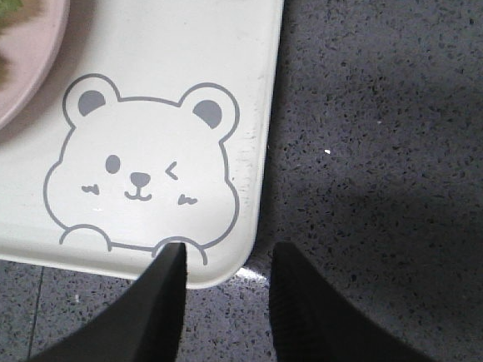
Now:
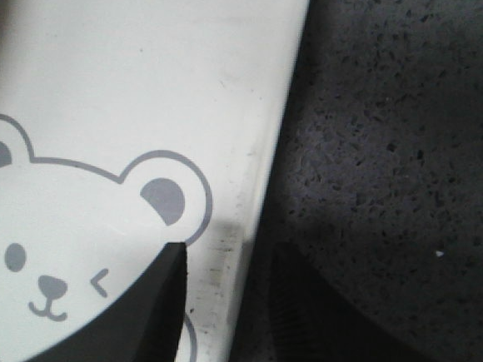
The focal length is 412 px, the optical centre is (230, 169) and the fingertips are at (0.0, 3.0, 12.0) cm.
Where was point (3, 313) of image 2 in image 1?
[107, 202]
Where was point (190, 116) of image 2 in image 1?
[219, 59]
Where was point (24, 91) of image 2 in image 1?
[110, 57]
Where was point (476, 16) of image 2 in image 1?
out of view
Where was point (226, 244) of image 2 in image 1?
[250, 134]
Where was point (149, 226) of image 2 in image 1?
[200, 131]
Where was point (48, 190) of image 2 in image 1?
[132, 117]
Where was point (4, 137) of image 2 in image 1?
[98, 88]
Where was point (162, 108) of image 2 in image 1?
[201, 57]
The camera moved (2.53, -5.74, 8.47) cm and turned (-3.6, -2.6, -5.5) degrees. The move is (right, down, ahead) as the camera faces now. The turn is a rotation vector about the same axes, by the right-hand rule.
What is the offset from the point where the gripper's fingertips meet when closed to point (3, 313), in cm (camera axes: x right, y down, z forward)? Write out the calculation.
Same point in image 1: (107, 202)
Lens distortion: small
Without the rotation = (107, 202) rotated by (3.6, 2.6, 5.5) degrees = (126, 165)
Disparity in y = 165 - 313 = -148 px
Pixels from centre = 165 - 169 = -4 px
Depth = (focal length * move down - pixels from centre * move ahead) / disparity = (412 * (-5.74) - (-4) * 8.47) / (-148) = (-2364.88 - (-33.88)) / (-148) = -2331 / (-148) = 15.8 cm
Right of the camera ≈ -8.6 cm
Down from the camera ≈ 5.5 cm
Offset = (right, down, depth) - fingertips = (-8.6, 5.5, 15.8) - (0.0, 3.0, 12.0) = (-8.6, 2.5, 3.8) cm
Is that point where the fingertips would close? no
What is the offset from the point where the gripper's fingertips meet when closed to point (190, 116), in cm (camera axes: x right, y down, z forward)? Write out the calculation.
Same point in image 1: (219, 59)
Lens distortion: small
Without the rotation = (219, 59) rotated by (3.6, 2.6, 5.5) degrees = (250, 31)
Disparity in y = 31 - 116 = -85 px
Pixels from centre = 31 - 169 = -138 px
Depth = (focal length * move down - pixels from centre * move ahead) / disparity = (412 * (-5.74) - (-138) * 8.47) / (-85) = (-2364.88 - (-1168.86)) / (-85) = -1196.02 / (-85) = 14.1 cm
Right of the camera = (x - centre x) * depth / focal length = (190 - 230) * 14.1 / 412 = -1.4 cm
Down from the camera = (y - centre y) * depth / focal length = (116 - 169) * 14.1 / 412 = -1.8 cm
Offset = (right, down, depth) - fingertips = (-1.4, -1.8, 14.1) - (0.0, 3.0, 12.0) = (-1.4, -4.8, 2.1) cm
Is that point where the fingertips would close? no
